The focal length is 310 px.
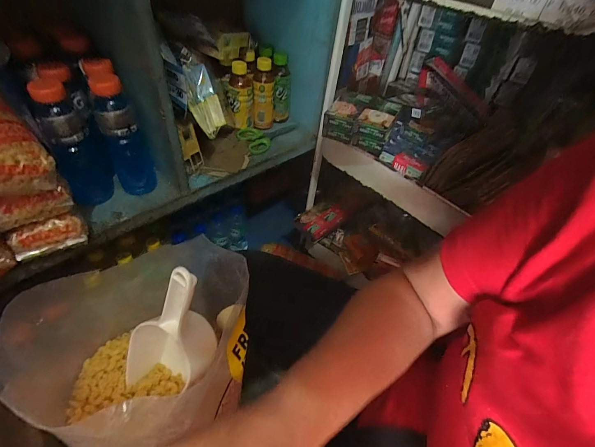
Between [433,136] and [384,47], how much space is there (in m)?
0.37

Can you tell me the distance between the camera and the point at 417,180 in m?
0.53

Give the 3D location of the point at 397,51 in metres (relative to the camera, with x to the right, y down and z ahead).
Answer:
(0.223, -0.380, 0.686)

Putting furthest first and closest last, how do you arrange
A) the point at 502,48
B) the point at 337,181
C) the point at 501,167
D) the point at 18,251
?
the point at 337,181
the point at 502,48
the point at 501,167
the point at 18,251

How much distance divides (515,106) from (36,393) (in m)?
1.02

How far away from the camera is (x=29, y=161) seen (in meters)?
0.35

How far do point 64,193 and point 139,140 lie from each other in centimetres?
15.5

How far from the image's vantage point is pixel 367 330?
0.26 meters

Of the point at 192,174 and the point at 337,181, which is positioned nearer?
the point at 192,174

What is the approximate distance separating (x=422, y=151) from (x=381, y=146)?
84mm

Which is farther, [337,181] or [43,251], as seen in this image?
[337,181]

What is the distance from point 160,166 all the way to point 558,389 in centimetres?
57.5

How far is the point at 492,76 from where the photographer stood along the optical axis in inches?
24.62

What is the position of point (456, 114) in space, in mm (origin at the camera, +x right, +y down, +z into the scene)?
(316, -216, 615)

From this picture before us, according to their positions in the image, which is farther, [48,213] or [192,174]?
[192,174]

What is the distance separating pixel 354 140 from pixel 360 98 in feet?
0.30

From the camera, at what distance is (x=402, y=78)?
2.493ft

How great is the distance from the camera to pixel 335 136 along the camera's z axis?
563 mm

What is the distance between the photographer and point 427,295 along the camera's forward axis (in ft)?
0.95

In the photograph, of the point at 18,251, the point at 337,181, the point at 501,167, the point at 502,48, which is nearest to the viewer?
the point at 18,251

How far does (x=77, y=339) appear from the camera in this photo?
58.0 cm

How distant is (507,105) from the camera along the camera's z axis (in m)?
0.62

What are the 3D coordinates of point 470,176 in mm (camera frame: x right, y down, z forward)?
(274, -75, 490)
